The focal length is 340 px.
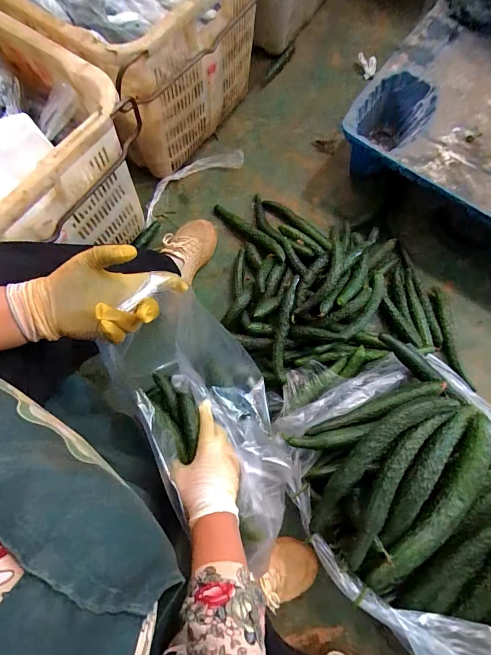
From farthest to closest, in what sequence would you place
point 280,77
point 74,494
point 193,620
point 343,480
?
point 280,77
point 343,480
point 193,620
point 74,494

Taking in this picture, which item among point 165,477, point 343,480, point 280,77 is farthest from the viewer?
point 280,77

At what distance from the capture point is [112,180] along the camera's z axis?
631 mm

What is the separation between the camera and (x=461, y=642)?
1.735 ft

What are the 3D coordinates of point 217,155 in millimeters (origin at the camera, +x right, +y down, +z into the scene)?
(-72, -452, 895)

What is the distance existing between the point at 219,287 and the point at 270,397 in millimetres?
295

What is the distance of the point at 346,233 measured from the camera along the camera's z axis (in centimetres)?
83.4

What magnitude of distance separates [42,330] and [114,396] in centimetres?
28.8

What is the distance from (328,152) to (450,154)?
1.010ft

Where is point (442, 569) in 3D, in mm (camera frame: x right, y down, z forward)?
(330, 405, 579)

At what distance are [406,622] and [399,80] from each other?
106.7cm

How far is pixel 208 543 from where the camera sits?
398mm

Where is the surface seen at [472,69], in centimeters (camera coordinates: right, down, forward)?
(51.7, -58.8, 77.9)

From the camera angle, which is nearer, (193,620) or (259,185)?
(193,620)

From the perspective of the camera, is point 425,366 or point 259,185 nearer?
point 425,366

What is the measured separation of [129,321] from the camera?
383 millimetres

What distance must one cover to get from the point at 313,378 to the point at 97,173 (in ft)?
1.77

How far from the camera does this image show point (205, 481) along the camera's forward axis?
0.47m

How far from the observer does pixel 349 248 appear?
786 mm

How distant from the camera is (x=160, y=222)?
2.868 feet

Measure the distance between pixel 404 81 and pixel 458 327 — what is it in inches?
23.12

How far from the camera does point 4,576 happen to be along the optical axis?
149mm

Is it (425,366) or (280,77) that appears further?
(280,77)
